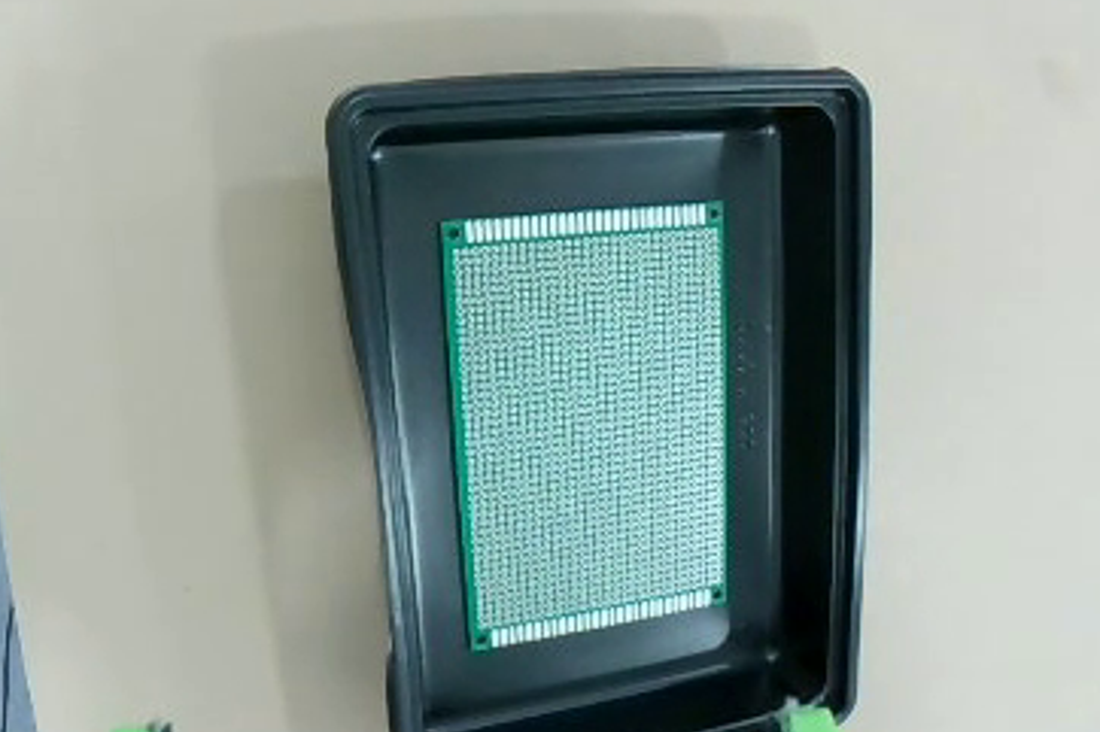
Roughly how long would you say the perforated BCB at pixel (x=594, y=426) is? Answer: approximately 11.9 cm
Please report the distance between the lens and the tray at pixel (x=818, y=390). Answer: approximately 29.0 cm
Now find how far the perforated BCB at pixel (x=594, y=426) is from the tray at pixel (x=818, y=390). Answer: approximately 6.3 cm
